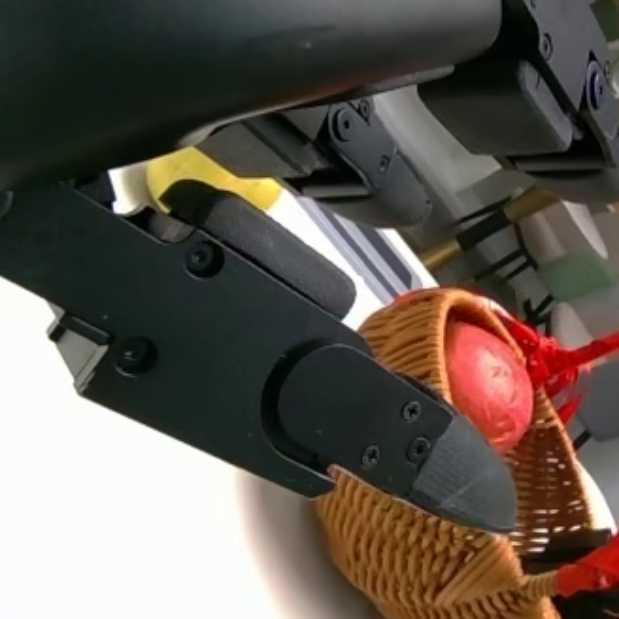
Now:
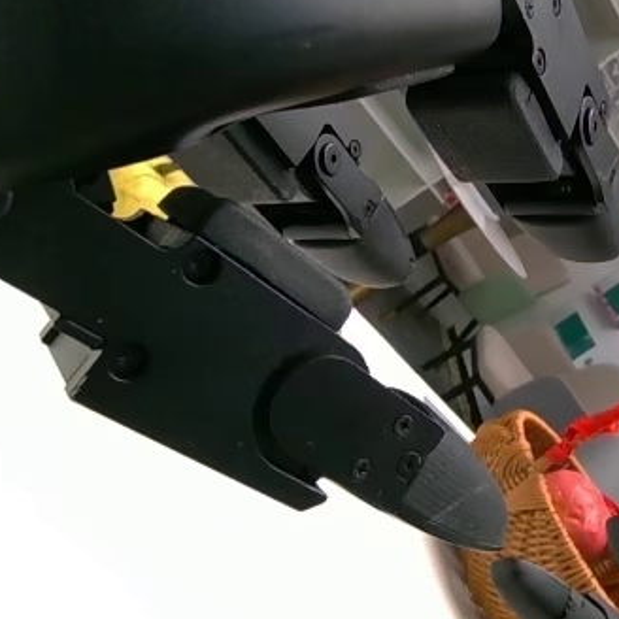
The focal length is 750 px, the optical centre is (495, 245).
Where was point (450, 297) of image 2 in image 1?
[528, 270]
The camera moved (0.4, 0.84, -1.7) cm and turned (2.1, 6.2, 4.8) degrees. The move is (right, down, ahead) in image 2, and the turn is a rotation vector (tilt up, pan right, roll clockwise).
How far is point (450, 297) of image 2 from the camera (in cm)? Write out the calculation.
In image 1: (528, 270)
Lens distortion: small
Corrected for the turn = (528, 270) rotated by (-2.1, -6.2, -4.8) degrees = (450, 298)
Disparity in y = 298 - 297 = 1 px, too small to triangulate
Depth by eye: about 393.2 cm
